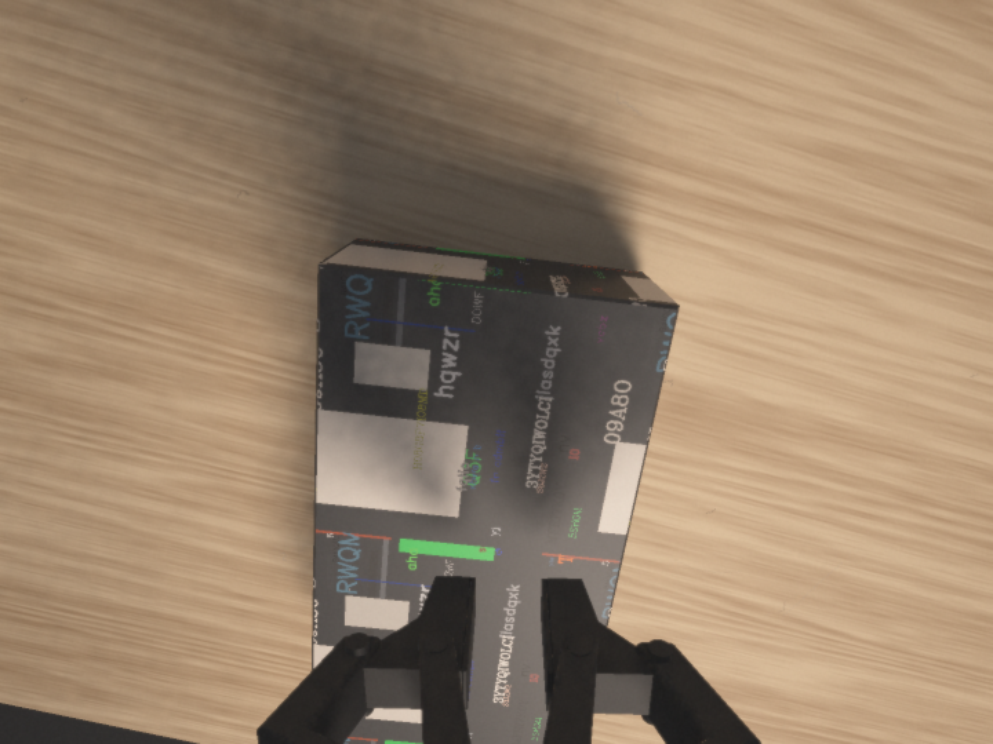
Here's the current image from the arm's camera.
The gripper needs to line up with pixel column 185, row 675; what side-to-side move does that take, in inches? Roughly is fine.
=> Just about 5 inches left.
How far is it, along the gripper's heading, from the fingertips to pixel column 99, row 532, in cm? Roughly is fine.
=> 6 centimeters along the approach axis.
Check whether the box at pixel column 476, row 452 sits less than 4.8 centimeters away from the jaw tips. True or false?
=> True.
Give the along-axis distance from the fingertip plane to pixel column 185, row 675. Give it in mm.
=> About 57 millimeters, forward only.
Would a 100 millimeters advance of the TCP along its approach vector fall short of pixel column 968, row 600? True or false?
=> False.
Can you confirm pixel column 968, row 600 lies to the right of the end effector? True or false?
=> True.
